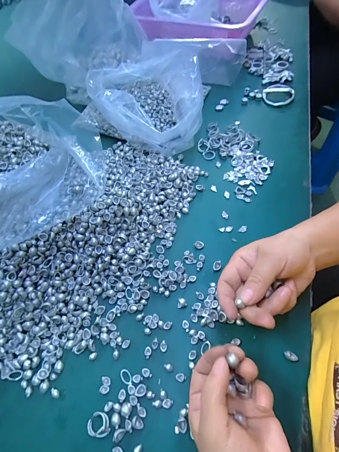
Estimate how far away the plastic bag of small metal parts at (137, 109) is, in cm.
46.6
